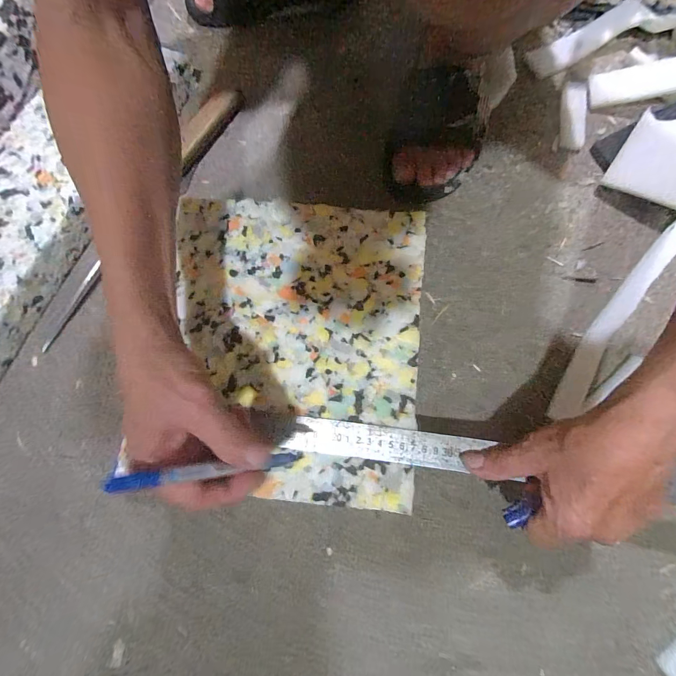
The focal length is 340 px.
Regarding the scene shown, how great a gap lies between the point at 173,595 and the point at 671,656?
447mm

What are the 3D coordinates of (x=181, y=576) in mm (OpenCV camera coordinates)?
(-150, 229, 322)

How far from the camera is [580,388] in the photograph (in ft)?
1.114

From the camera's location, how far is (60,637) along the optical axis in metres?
0.311

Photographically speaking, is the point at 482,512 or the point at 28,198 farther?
the point at 28,198

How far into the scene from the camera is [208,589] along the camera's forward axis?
31.9 cm

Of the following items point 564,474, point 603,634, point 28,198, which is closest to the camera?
point 564,474

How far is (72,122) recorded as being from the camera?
224 mm

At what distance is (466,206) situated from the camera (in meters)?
0.416

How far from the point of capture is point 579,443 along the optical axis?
0.772ft

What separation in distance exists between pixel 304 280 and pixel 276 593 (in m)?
0.304

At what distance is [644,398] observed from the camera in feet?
0.703

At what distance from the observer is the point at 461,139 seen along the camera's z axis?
39.4 centimetres

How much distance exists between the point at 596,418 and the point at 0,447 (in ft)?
1.831

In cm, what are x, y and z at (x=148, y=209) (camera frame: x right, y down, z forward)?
(-13.8, -9.3, 24.3)

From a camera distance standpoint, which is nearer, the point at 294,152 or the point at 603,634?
the point at 603,634

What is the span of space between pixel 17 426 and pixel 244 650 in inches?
12.95

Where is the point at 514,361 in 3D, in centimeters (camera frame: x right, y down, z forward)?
(19.1, 2.6, 36.4)

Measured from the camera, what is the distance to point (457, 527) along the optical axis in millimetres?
324

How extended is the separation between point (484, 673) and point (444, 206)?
47.5 cm

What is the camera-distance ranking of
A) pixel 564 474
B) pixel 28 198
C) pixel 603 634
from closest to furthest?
pixel 564 474, pixel 603 634, pixel 28 198

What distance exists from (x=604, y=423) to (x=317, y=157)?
0.431m

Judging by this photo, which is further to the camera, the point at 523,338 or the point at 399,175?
the point at 399,175
